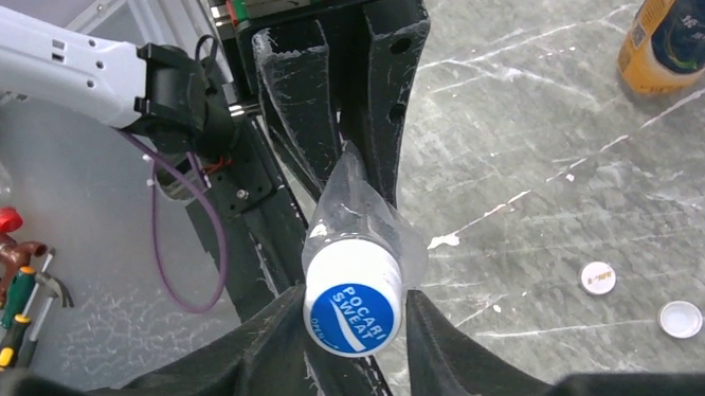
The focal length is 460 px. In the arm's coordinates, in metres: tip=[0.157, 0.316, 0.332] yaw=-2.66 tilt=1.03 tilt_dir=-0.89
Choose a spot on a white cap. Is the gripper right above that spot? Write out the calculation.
White cap: at (353, 276)
Going straight down, the gripper lands at: (354, 297)
Gap right in the image ≈ 0.006 m
Gap up in the image ≈ 0.006 m
Image right, in the arm's axes = (cos(yaw), sin(yaw)) = (cos(-2.66), sin(-2.66)) = (-0.886, -0.463)
Image up, in the arm's axes = (-sin(yaw), cos(yaw)) = (0.463, -0.886)
Move = gap right · image right + gap up · image up = 0.006 · (-0.886, -0.463) + 0.006 · (0.463, -0.886) = (-0.003, -0.008) m
Target = tip + move = (0.157, 0.316) + (-0.003, -0.008) = (0.154, 0.308) m
Length of the move = √((-0.003)² + (-0.008)²) = 0.009 m
Lined up (within 0.02 m)? 0.009 < 0.02, so yes
